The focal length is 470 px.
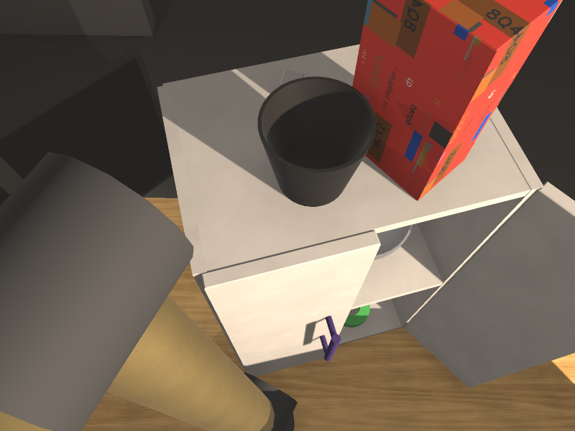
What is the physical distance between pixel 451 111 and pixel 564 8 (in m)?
2.421

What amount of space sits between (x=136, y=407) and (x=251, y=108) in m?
0.635

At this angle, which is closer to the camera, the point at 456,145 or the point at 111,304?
the point at 111,304

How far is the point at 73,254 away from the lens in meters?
0.205

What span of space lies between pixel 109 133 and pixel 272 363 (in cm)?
45.9

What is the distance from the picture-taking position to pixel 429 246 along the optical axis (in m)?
0.676

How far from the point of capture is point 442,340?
2.643ft

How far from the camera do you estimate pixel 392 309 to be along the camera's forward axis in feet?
2.985

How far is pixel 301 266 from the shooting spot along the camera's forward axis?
1.290 feet

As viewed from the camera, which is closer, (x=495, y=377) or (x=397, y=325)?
(x=495, y=377)

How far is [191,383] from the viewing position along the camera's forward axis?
34.8 centimetres

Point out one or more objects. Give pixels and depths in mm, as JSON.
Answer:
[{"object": "cup", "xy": [315, 137], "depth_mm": 426}]

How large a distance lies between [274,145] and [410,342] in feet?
2.067

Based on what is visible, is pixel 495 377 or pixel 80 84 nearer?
pixel 80 84

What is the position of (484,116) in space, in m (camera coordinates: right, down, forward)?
(0.152, -0.076, 0.361)

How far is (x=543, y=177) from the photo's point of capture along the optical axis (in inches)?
70.71

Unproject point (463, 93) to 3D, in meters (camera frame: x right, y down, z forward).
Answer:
(0.111, -0.077, 0.297)

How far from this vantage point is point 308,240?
39.9cm
